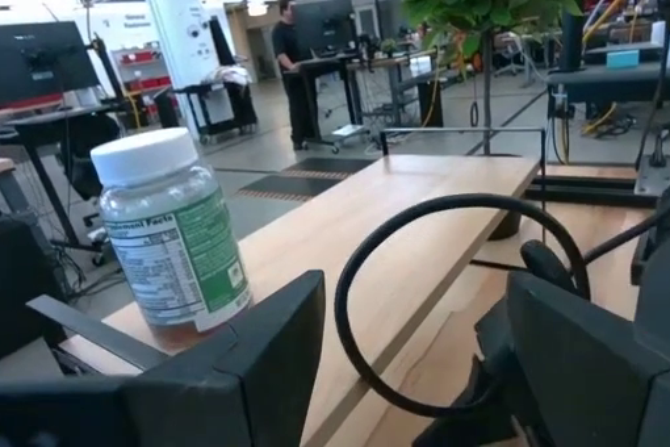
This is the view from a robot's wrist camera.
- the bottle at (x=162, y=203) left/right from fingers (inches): 4.7 to the left
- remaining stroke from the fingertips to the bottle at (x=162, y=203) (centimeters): 10.6
